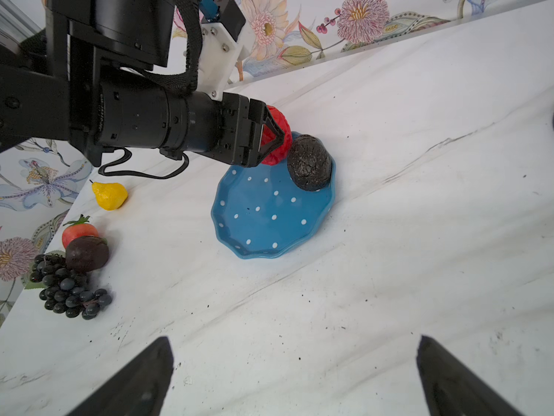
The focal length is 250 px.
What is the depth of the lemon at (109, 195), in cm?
48.1
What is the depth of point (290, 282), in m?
0.312
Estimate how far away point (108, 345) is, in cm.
37.9
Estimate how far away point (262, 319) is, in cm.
30.5
